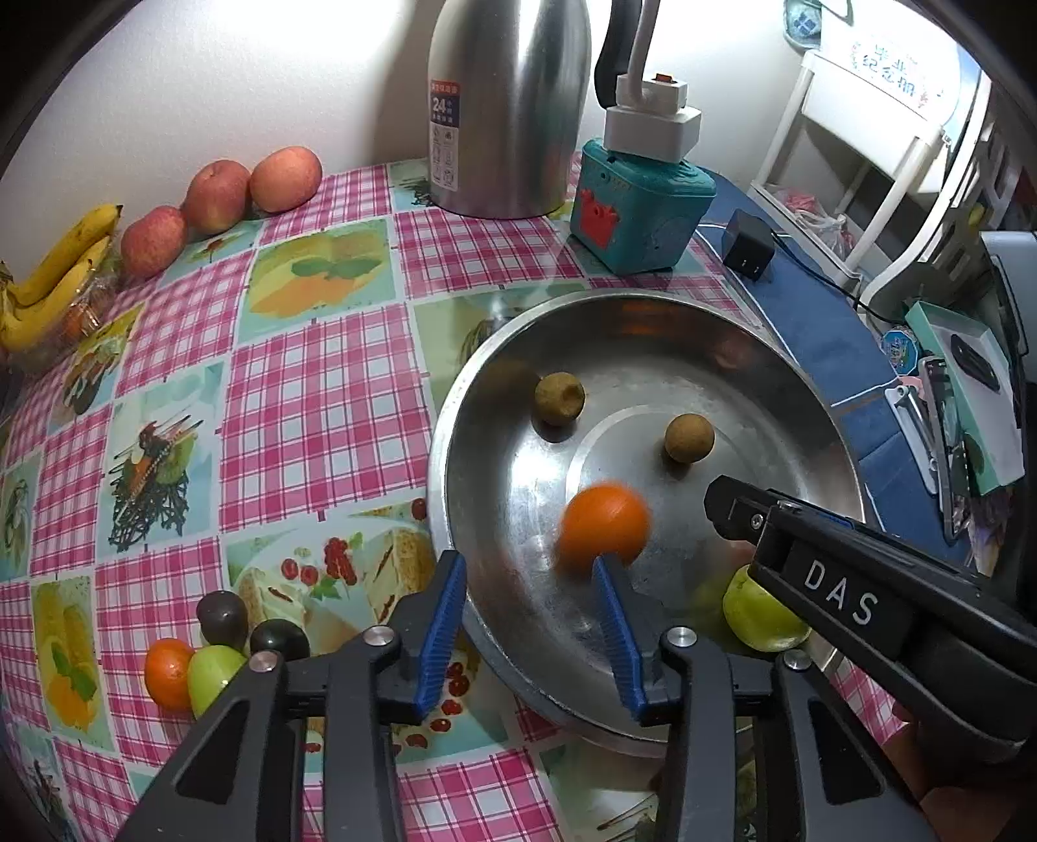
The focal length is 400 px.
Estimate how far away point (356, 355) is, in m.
0.203
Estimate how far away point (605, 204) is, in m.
0.219
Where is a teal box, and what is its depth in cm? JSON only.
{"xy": [639, 208], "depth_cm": 20.3}
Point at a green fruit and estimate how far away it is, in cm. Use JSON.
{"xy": [754, 615], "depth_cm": 13.7}
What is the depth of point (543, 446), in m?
0.190
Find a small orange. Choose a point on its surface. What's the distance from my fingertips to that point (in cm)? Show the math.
Where the fingertips would meet: at (524, 560), depth ≈ 13.1 cm
Small orange: at (606, 519), depth ≈ 14.8 cm
Ahead = object depth - fingertip depth = 14.8 - 13.1 = 1.7 cm
Right of the fingertips ≈ 3.1 cm
Down from the fingertips ≈ -1.1 cm
Total distance = √(ahead² + right² + down²) = √(1.7² + 3.1² + (-1.1)²) = 3.7 cm
